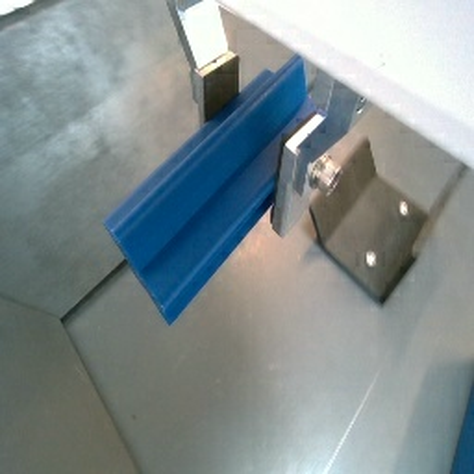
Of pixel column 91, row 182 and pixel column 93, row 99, pixel column 91, row 182 is lower.
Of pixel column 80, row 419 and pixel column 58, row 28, pixel column 58, row 28 is higher.
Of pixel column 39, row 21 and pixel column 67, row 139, pixel column 39, row 21 is higher.
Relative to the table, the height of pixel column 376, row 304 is 0.000 m.
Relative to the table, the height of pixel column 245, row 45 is 0.069 m.
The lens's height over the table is 0.284 m.
